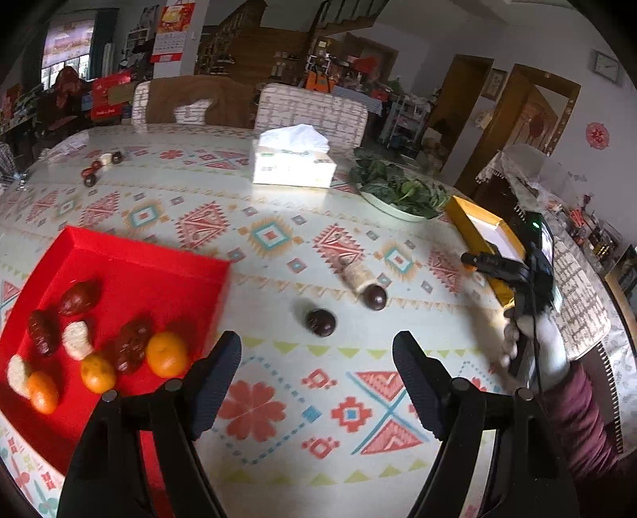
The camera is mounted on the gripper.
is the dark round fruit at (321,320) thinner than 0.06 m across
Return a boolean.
True
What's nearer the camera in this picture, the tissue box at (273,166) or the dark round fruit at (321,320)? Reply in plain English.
Going with the dark round fruit.
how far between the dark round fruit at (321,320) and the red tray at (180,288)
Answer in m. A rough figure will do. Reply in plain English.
0.14 m or so.
